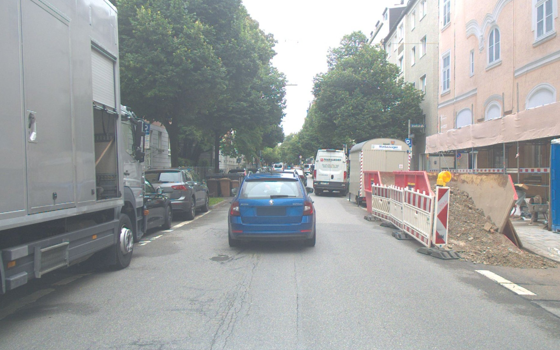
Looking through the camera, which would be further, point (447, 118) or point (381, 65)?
point (381, 65)

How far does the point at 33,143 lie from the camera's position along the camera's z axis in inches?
186

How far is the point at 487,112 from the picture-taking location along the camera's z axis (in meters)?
21.1

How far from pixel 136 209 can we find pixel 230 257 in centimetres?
183

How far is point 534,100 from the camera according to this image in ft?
55.7

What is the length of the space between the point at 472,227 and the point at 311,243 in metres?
3.64

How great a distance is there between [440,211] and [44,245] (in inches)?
270

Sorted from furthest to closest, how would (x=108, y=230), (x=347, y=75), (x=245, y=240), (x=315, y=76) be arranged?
1. (x=315, y=76)
2. (x=347, y=75)
3. (x=245, y=240)
4. (x=108, y=230)

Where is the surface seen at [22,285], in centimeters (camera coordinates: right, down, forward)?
(-233, 96, 444)

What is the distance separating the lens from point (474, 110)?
2065 cm

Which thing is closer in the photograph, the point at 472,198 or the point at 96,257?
the point at 96,257

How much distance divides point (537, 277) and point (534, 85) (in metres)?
11.8

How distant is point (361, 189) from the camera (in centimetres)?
2112

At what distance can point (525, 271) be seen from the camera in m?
7.85

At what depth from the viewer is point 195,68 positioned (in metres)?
18.8

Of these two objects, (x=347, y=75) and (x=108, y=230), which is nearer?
(x=108, y=230)

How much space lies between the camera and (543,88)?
1641cm

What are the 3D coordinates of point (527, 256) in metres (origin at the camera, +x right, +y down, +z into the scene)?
(4.33, 1.36, 8.49)

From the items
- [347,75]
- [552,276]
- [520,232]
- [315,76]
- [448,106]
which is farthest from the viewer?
[315,76]

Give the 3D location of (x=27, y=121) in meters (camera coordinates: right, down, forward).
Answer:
(-2.38, -0.48, 4.60)

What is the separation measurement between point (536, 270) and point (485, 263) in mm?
828

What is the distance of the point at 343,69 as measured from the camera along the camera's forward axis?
3660cm

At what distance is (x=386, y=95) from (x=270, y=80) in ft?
37.8
